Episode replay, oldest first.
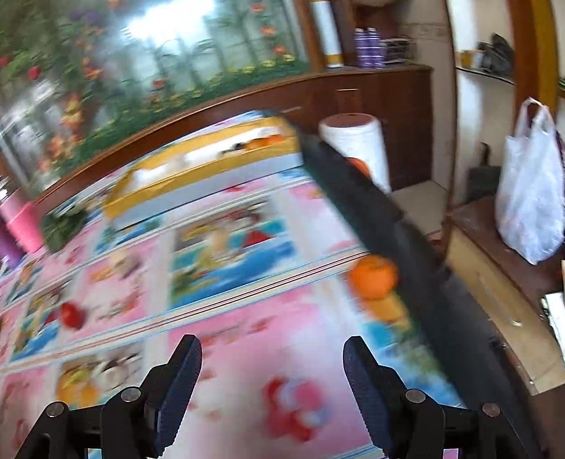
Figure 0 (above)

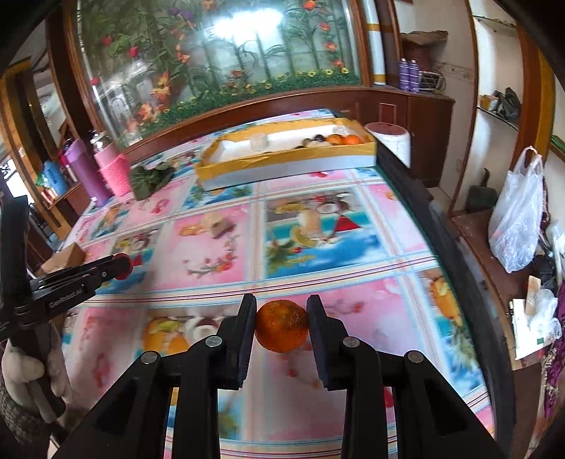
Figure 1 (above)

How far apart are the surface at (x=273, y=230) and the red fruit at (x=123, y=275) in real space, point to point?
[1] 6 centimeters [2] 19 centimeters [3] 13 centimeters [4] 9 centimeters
2
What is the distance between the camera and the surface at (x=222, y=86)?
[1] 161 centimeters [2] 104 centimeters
2
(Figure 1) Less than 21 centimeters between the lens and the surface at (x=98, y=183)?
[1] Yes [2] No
2
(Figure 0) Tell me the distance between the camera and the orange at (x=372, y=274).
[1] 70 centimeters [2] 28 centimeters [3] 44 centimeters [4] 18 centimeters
4
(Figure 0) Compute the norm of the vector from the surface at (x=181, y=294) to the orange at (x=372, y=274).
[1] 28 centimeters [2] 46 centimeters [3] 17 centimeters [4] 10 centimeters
3
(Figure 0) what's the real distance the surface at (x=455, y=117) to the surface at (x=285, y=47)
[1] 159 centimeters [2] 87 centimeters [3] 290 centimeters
2
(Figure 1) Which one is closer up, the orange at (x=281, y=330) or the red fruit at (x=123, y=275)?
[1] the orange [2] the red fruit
1
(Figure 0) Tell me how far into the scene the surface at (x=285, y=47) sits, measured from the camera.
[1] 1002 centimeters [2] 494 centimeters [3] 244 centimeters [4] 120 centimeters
4
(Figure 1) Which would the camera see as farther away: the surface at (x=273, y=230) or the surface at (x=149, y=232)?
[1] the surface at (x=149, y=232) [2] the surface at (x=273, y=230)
1
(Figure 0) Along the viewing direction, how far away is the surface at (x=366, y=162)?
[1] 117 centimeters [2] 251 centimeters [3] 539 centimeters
1
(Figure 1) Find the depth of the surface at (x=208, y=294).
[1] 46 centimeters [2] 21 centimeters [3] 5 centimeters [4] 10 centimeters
2
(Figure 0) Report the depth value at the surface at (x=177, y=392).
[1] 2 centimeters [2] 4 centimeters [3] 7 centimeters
3
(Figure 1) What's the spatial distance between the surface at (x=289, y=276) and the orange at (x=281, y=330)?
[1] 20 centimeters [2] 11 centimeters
2
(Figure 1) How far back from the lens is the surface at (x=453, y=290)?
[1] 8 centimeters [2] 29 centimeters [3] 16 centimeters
3
